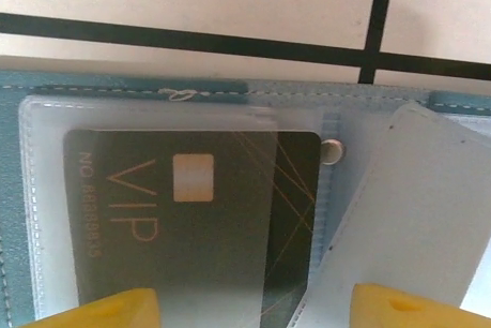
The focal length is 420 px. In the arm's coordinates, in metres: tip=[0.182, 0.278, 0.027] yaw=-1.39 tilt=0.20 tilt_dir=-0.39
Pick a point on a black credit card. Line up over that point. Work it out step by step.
Black credit card: at (194, 215)
Going straight down, the gripper lands at: (253, 302)
Error right in the picture ≈ -0.012 m
Error up in the picture ≈ 0.023 m
Picture right, in the arm's axes = (cos(yaw), sin(yaw)) = (cos(-1.39), sin(-1.39)) = (0.180, -0.984)
Picture up, in the arm's axes = (-sin(yaw), cos(yaw)) = (0.984, 0.180)
Move = error right · picture right + error up · picture up = -0.012 · (0.180, -0.984) + 0.023 · (0.984, 0.180) = (0.020, 0.016) m
Goal = tip + move = (0.182, 0.278) + (0.020, 0.016) = (0.202, 0.294) m
Length of the move = √(0.020² + 0.016²) = 0.026 m
Lined up already (within 0.02 m)? 0.026 ≥ 0.02, so no
